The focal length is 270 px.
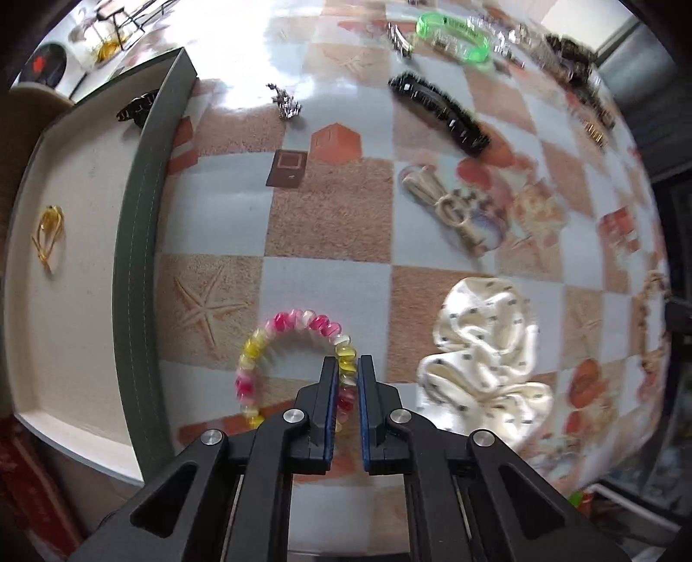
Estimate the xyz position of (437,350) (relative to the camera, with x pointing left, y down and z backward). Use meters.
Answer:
(-0.047, 0.029, -0.133)

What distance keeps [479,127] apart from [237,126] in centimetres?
16.0

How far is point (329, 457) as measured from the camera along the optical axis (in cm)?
6.8

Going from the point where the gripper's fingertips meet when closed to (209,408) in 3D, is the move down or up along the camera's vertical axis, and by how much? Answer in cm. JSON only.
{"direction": "down", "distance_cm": 2.5}

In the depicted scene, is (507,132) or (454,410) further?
(507,132)

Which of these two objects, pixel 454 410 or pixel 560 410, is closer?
pixel 454 410

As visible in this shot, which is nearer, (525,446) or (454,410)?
(454,410)

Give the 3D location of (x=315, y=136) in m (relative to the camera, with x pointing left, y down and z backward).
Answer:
(0.019, -0.092, -0.134)

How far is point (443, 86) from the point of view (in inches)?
5.83

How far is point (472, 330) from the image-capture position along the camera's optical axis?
12.1 centimetres

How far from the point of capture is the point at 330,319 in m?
0.13

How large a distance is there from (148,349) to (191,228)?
7.2 centimetres

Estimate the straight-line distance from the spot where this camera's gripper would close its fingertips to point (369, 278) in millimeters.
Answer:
44

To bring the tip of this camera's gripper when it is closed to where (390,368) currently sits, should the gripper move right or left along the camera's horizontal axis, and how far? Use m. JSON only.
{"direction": "right", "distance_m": 0.021}

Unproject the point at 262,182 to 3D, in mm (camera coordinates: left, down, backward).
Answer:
(47, -61, -129)

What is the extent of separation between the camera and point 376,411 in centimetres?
8.3

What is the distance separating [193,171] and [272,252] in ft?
0.24

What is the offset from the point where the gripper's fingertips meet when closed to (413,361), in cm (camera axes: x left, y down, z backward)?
(-3.3, -0.1, -0.1)

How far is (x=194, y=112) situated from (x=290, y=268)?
0.14m

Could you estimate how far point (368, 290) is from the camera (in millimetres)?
131

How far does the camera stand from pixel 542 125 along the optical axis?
0.16 m

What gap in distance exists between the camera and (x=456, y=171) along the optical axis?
142 millimetres

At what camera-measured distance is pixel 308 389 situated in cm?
9.7

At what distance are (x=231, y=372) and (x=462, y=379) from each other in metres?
0.11

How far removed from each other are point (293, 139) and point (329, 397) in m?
0.14
